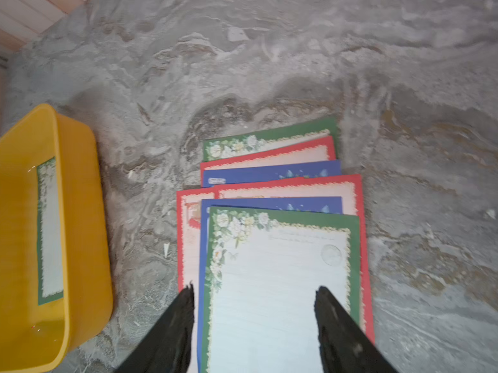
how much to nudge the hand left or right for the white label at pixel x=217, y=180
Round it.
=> Left by 0.05 meters.
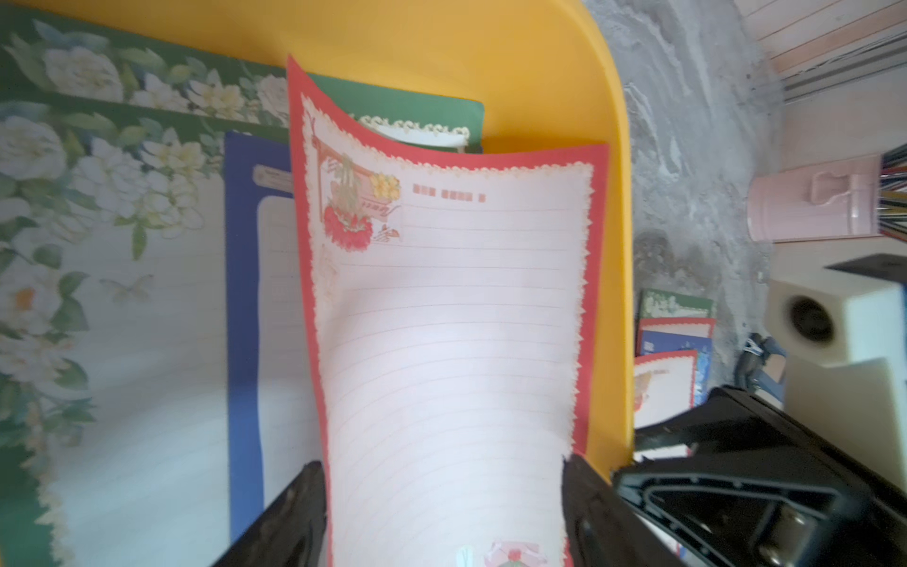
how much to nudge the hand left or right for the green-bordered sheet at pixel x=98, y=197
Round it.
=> Left by 0.10 meters.
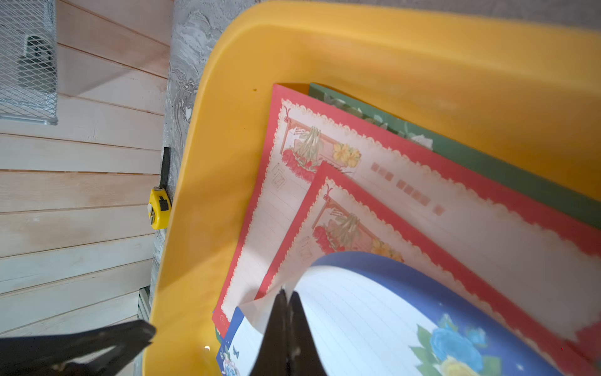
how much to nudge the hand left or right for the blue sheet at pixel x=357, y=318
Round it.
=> Right by 0.04 meters.
